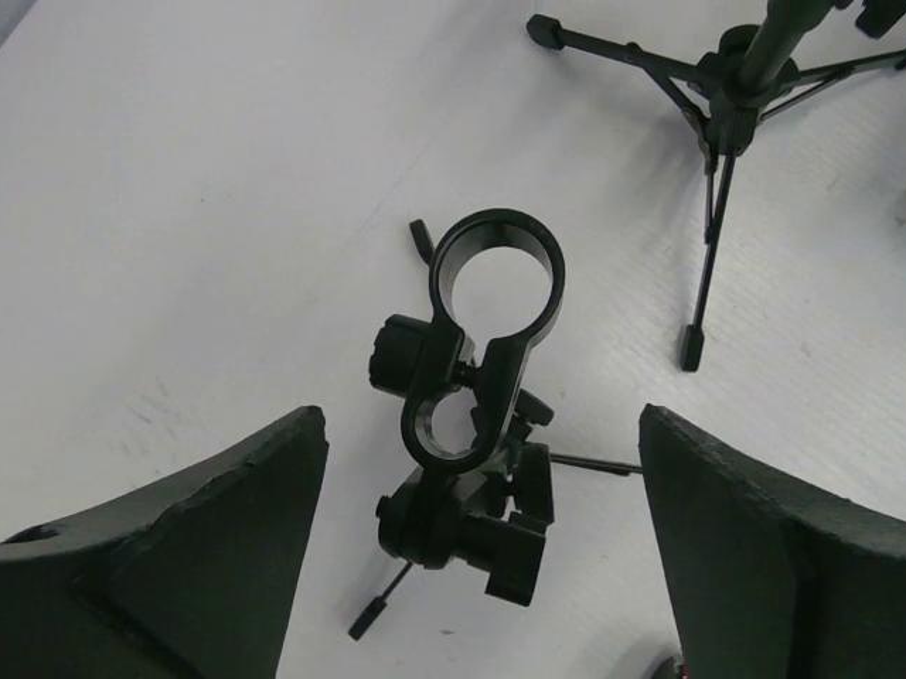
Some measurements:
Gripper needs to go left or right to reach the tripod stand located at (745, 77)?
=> Right
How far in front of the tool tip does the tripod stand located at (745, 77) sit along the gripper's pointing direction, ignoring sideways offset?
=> 14.8 cm
